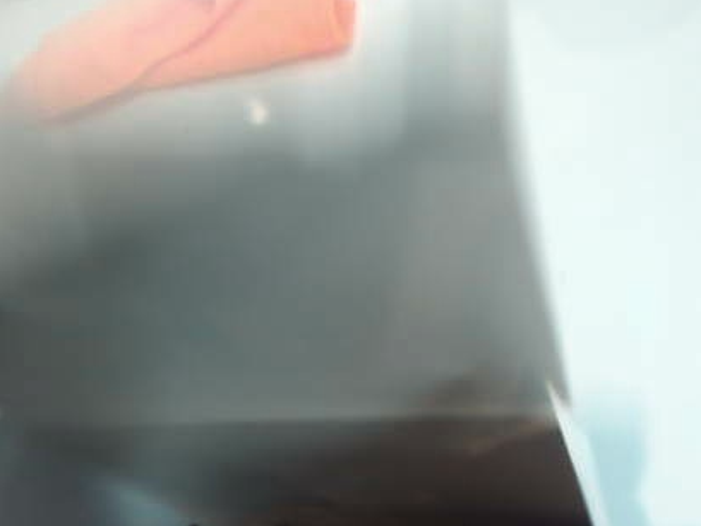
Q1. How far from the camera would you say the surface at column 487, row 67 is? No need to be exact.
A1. 41 centimetres.

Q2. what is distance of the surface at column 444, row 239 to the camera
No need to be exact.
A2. 36 centimetres.

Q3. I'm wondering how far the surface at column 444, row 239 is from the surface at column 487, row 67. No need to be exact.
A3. 11 centimetres.

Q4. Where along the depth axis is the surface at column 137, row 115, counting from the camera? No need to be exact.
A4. 48 centimetres.

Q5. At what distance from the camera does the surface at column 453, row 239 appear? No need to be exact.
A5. 36 centimetres.

